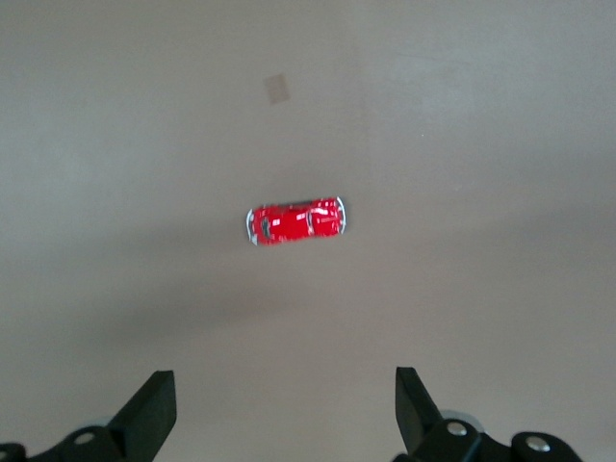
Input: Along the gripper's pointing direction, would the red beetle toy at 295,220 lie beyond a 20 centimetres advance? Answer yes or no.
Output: yes
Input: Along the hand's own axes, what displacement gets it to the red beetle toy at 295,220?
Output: left: 0.7 centimetres; up: 5.5 centimetres; forward: 26.9 centimetres
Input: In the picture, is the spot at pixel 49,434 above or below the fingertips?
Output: below
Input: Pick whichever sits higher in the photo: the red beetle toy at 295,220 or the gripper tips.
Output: the red beetle toy at 295,220
